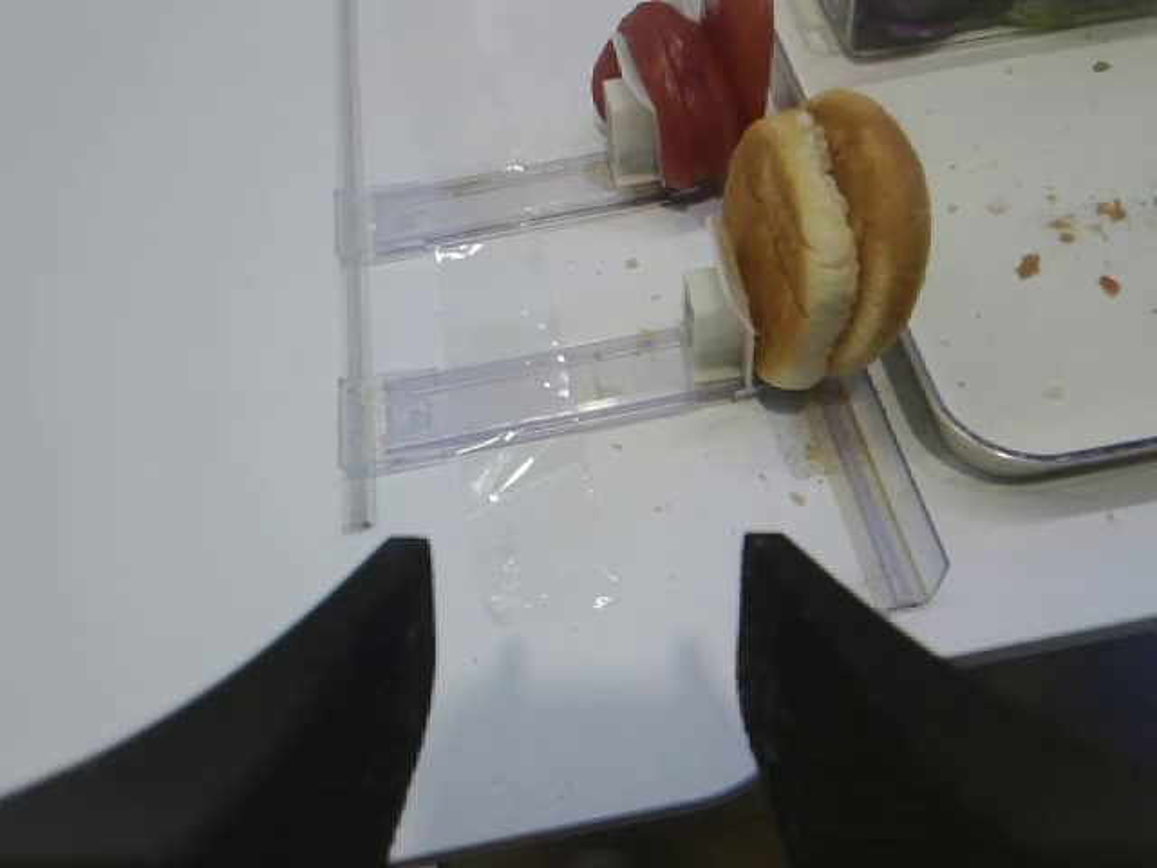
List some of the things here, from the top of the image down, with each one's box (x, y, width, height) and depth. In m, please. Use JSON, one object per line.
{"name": "red tomato", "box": [701, 0, 73, 130], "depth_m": 0.323}
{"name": "red tomato", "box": [618, 2, 121, 188], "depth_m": 0.331}
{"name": "metal tray", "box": [864, 25, 293, 452], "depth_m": 0.318}
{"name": "hamburger bun", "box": [723, 90, 208, 299], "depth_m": 0.252}

